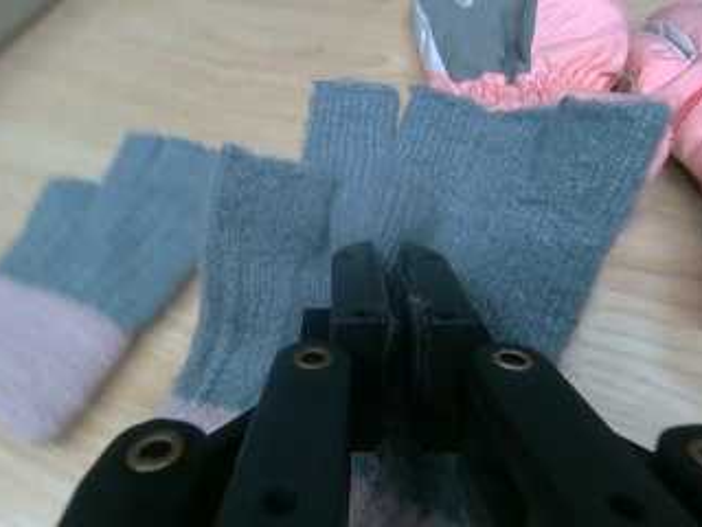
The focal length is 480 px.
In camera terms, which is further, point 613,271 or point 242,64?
point 242,64

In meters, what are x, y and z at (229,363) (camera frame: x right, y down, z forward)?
(-0.031, 0.025, 0.119)

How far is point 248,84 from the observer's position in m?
0.29

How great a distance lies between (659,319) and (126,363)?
0.712 feet

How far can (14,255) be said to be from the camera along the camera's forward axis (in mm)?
219

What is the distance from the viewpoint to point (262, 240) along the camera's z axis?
0.13 meters

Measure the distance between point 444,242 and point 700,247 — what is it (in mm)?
149

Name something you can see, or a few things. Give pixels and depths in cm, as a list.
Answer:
- grey knit glove [488, 185]: 12.1 cm

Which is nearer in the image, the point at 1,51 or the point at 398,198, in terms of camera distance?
the point at 398,198

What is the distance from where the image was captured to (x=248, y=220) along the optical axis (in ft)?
0.45

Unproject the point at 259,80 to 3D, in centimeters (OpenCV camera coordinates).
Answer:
(-5.6, -11.3, 29.2)

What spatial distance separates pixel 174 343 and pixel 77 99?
19.6 centimetres

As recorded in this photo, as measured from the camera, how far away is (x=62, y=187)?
0.24 metres

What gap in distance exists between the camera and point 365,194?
134 millimetres

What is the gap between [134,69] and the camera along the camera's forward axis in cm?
31.0

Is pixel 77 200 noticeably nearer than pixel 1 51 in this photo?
Yes

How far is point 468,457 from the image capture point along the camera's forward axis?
0.238ft

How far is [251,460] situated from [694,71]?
0.25 metres
